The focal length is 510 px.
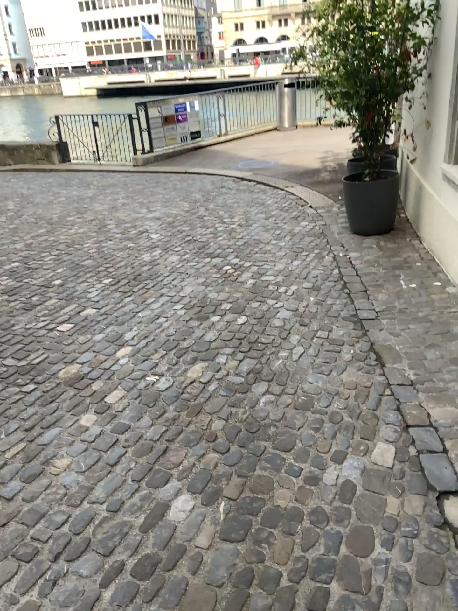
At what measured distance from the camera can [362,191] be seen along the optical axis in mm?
4820

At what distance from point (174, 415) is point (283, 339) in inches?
38.7

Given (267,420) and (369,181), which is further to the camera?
(369,181)

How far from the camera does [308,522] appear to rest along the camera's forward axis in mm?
1868

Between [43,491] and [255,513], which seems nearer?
[255,513]

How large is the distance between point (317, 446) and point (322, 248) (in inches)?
113

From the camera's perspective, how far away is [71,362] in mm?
3084

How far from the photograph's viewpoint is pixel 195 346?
318 centimetres

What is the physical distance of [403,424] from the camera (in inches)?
93.0

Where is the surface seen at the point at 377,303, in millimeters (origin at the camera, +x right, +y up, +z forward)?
(1068, -31, 3633)

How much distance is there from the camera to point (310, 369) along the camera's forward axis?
286 cm

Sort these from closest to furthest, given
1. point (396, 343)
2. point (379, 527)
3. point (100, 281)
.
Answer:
1. point (379, 527)
2. point (396, 343)
3. point (100, 281)

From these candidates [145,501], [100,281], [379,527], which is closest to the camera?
[379,527]

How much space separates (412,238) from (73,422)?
12.1ft

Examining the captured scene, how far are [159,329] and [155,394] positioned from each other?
0.78m

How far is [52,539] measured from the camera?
1.86 m

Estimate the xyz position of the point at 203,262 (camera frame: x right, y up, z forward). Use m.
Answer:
(-0.23, 0.33, 4.66)

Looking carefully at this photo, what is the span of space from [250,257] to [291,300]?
1046 mm

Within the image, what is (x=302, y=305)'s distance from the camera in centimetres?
368

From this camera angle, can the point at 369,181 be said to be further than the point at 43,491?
Yes

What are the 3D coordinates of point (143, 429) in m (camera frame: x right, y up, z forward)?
(-0.41, -0.63, 2.44)

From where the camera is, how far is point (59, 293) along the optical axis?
166 inches

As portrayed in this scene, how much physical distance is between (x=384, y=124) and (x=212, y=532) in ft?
13.0
